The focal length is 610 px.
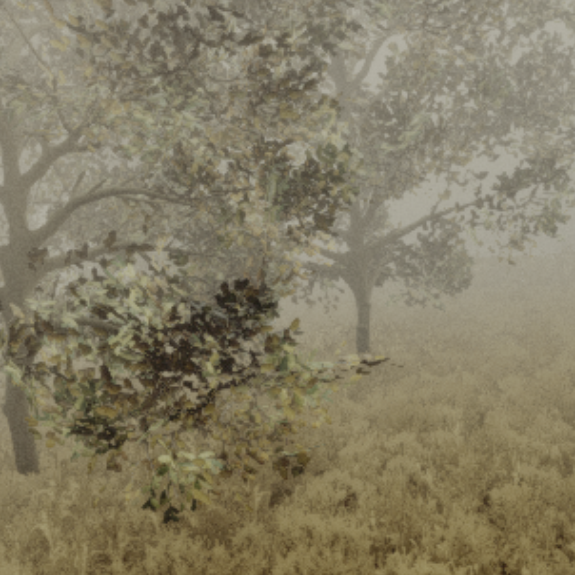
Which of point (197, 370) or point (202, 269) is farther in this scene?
point (202, 269)

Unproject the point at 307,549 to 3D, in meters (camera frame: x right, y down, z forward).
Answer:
(0.18, 2.46, 5.76)

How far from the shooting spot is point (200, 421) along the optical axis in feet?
16.8

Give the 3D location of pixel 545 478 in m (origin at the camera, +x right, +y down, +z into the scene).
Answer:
(2.93, 2.18, 7.07)

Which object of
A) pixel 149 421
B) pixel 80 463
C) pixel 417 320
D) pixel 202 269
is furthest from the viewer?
pixel 417 320

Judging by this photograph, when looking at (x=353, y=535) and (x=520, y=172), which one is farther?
(x=520, y=172)

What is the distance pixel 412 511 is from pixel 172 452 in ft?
8.09

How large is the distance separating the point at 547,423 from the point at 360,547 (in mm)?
4369

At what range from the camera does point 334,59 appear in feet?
42.0

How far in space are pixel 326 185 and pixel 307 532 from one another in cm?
372

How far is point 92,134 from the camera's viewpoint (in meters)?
6.31

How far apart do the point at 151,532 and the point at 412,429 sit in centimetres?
400

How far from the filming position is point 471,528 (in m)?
5.49

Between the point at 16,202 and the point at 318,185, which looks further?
the point at 16,202

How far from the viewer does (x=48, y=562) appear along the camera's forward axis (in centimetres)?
603

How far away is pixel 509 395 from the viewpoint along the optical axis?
1016 centimetres

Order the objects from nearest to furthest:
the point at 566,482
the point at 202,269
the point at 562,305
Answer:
the point at 566,482 < the point at 202,269 < the point at 562,305

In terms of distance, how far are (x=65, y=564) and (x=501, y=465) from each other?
16.2 ft

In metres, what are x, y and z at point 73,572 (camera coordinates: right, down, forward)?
(-1.95, 2.59, 5.52)

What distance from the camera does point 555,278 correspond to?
29.0 metres

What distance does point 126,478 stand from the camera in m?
8.31

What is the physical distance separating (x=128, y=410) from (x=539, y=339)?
10399 millimetres

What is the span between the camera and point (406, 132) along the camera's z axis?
963cm
